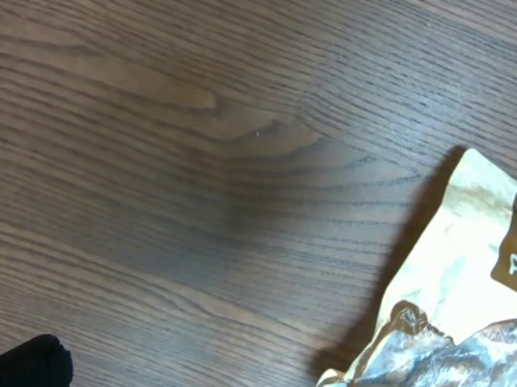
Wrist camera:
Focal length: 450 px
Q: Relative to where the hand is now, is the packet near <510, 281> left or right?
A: Right for the packet near <510, 281>.
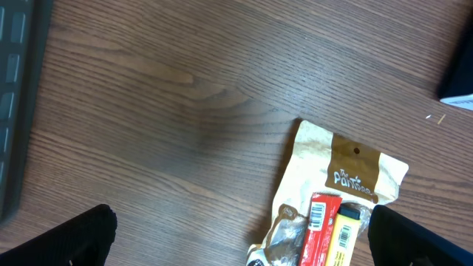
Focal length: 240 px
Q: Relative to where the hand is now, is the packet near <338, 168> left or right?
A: Right for the packet near <338, 168>.
